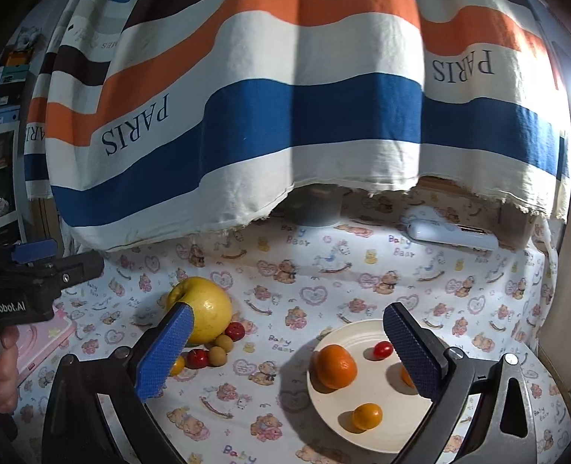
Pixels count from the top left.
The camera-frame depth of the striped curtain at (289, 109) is 7.6 inches.
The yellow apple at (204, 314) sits 9.1 inches from the camera.
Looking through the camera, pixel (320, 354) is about 8.2 inches away.
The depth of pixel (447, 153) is 9.6 inches.
